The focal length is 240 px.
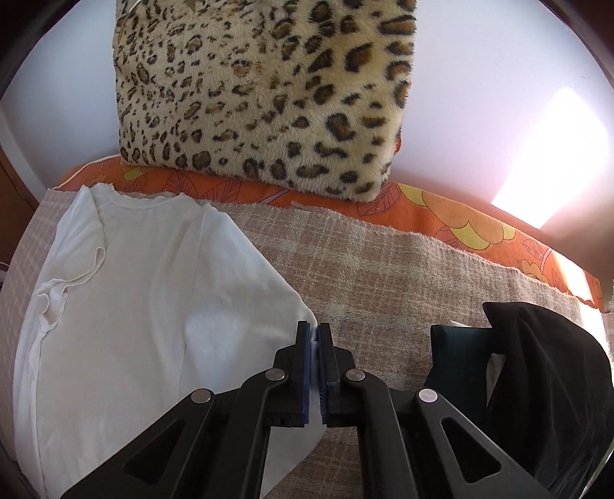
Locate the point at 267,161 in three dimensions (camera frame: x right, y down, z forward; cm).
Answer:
(-3.7, -9.2, 19.1)

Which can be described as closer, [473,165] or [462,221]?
[462,221]

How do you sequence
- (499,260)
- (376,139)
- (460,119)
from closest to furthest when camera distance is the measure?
(376,139), (499,260), (460,119)

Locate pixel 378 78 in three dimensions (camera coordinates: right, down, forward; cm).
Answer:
(5.0, -13.4, 12.4)

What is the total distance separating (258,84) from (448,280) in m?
0.225

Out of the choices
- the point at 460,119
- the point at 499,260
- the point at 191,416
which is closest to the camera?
the point at 191,416

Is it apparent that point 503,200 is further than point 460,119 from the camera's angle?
Yes

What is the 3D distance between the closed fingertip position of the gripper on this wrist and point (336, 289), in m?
0.039

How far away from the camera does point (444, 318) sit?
0.144m

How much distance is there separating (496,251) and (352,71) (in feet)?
0.691

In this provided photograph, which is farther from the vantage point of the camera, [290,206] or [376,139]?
[290,206]

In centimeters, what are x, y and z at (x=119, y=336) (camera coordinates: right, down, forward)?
(-15.1, 5.5, 13.6)

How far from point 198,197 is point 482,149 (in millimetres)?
349

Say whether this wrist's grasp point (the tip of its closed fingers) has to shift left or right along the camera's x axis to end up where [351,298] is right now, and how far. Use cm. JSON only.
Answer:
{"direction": "right", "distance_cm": 2.7}

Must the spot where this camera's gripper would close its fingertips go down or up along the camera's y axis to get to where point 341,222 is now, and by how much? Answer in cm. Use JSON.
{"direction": "up", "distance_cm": 7.2}

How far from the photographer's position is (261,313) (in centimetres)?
13.8

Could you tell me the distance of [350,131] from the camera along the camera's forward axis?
6.31 inches

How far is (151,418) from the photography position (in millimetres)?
110

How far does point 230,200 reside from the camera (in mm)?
204

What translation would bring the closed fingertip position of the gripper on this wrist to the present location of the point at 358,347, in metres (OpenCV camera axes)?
(0.030, 0.014, 0.009)

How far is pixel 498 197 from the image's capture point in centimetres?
26.9

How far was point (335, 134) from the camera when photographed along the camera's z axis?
16.4cm

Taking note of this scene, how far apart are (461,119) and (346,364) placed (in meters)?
0.297

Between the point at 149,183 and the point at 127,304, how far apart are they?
15.9 centimetres

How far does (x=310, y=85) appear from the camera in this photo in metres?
0.142

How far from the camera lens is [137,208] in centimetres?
19.5

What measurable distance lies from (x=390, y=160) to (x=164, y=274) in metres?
0.203
